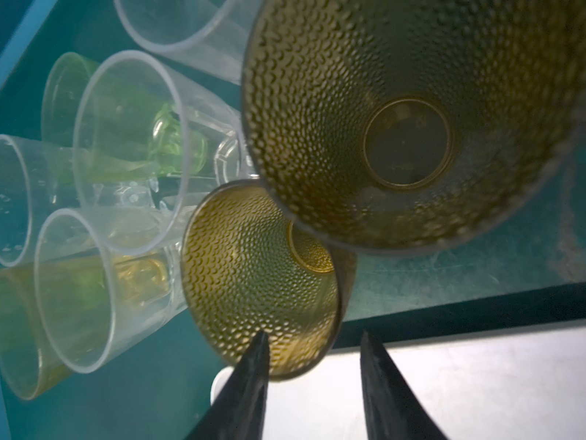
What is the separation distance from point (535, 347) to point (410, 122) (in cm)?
12.4

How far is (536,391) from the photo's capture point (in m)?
0.119

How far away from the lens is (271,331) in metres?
0.122

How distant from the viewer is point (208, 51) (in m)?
0.097

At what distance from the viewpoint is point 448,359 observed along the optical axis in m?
0.136

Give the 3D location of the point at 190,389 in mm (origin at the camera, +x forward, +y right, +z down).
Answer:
(238, -93, 144)

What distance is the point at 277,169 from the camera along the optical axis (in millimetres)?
77

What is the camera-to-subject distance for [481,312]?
0.127 meters

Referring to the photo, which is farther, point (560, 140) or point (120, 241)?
point (120, 241)

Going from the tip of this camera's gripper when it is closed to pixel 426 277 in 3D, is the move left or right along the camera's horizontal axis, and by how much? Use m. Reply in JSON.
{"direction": "right", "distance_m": 0.071}

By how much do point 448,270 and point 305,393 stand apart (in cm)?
12.7

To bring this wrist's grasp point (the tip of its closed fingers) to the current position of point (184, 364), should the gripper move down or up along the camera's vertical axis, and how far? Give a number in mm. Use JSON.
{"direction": "down", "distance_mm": 77}

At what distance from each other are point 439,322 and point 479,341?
0.020m

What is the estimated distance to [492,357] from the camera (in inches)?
4.96

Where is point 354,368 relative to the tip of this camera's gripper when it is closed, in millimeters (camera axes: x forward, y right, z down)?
(65, 34, 43)

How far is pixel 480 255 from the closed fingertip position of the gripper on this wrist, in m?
0.102

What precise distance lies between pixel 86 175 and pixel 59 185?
5.5 centimetres

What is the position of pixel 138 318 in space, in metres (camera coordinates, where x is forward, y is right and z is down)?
(0.149, -0.087, 0.052)

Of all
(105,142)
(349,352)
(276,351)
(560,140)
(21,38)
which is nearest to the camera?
(560,140)

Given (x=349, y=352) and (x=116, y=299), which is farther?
(x=349, y=352)

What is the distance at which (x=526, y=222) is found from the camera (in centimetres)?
11.5

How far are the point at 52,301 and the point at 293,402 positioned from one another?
0.551 ft

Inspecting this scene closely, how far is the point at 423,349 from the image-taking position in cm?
14.1

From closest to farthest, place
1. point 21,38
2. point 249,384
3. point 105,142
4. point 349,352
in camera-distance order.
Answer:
point 249,384, point 105,142, point 349,352, point 21,38

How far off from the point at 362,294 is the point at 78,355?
0.541 feet

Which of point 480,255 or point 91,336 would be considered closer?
point 480,255

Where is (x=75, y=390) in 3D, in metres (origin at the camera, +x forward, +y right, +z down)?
(0.339, -0.274, 0.200)
